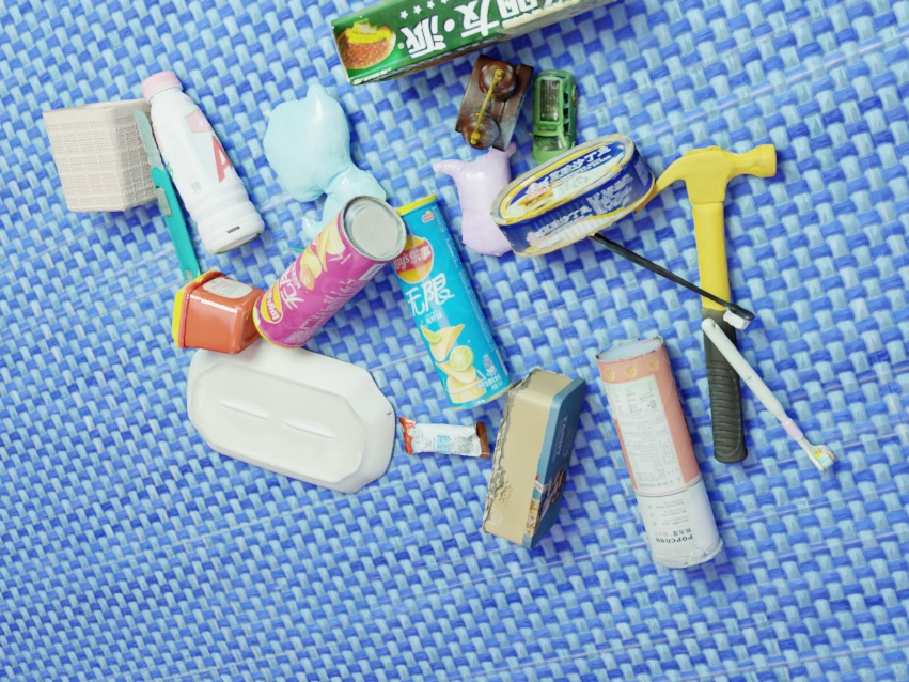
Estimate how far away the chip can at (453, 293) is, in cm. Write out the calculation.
Opposite edges: (403, 205), (486, 402)
True span across the view ≈ 21.5 cm
Apparent span = √((486 - 403)² + (402 - 205)²) = 214 px
Focal length ≈ 980 px
Depth = focal length × true span / apparent span = 980 × 21.5 / 214 = 98.5 cm
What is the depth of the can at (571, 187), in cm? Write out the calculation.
Opposite edges: (503, 233), (644, 159)
True span across the view ≈ 14.7 cm
Apparent span = √((644 - 503)² + (233 - 159)²) = 159 px
Depth = focal length × true span / apparent span = 980 × 14.7 / 159 = 90.6 cm
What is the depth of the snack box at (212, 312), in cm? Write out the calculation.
Opposite edges: (176, 294), (262, 294)
True span across the view ≈ 9.4 cm
Apparent span = 262 - 176 = 86 px
Depth = focal length × true span / apparent span = 980 × 9.4 / 86 = 107.1 cm
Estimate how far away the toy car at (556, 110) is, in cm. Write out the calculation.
Opposite edges: (553, 69), (553, 157)
True span across the view ≈ 8.3 cm
Apparent span = 157 - 69 = 88 px
Depth = focal length × true span / apparent span = 980 × 8.3 / 88 = 92.4 cm
